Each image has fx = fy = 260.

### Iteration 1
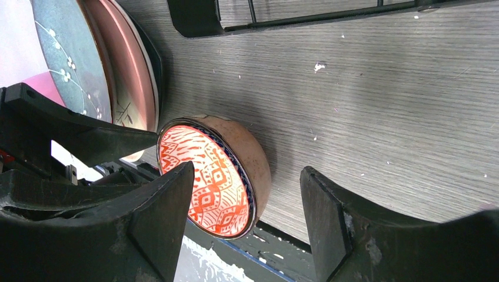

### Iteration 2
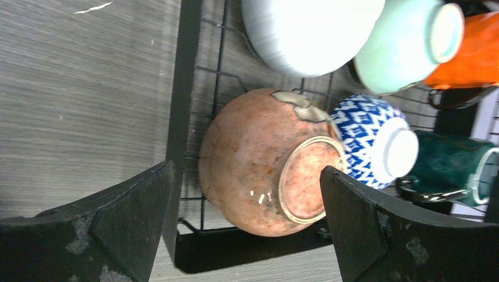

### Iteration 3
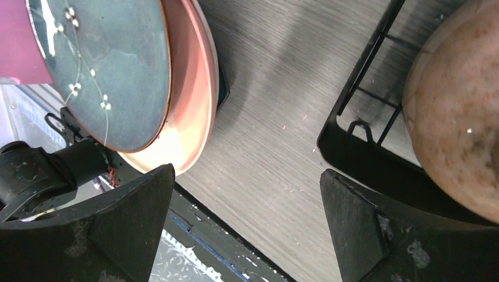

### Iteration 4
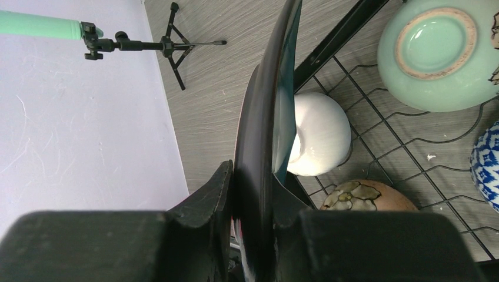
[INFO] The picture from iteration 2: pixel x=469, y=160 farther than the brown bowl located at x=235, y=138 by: 11.0 centimeters.
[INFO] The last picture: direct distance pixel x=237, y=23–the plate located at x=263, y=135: 41.4 centimeters.
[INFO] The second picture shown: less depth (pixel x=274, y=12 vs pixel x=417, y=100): Pixel x=274, y=12.
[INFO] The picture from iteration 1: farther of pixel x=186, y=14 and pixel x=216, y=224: Pixel x=216, y=224.
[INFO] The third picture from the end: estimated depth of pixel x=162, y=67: 20.5 centimeters.
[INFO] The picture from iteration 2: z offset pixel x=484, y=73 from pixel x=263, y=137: 11.8 centimeters.
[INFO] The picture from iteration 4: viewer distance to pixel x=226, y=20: 47.2 centimeters.
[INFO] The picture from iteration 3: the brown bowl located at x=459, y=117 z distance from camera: 10.5 centimeters.
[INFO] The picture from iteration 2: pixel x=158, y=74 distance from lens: 20.5 centimeters.
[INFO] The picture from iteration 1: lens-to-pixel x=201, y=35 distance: 18.4 centimeters.
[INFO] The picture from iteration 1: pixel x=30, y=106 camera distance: 19.1 centimeters.
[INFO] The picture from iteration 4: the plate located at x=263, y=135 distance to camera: 9.9 centimeters.
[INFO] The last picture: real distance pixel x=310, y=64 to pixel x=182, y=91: 40.4 centimeters.
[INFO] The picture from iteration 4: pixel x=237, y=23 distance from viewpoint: 45.5 centimeters.
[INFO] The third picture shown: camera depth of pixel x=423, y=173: 17.6 centimeters.
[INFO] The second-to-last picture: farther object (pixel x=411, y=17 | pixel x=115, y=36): Pixel x=115, y=36.
